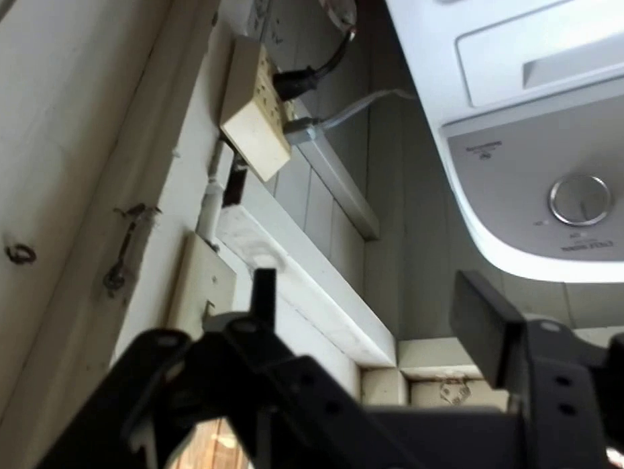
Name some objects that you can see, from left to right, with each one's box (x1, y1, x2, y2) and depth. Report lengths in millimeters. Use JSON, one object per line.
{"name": "rusty metal eye hook", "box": [4, 243, 37, 265], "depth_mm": 318}
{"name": "beige light switch", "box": [168, 233, 236, 339], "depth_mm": 370}
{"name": "beige power outlet", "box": [221, 36, 295, 181], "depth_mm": 430}

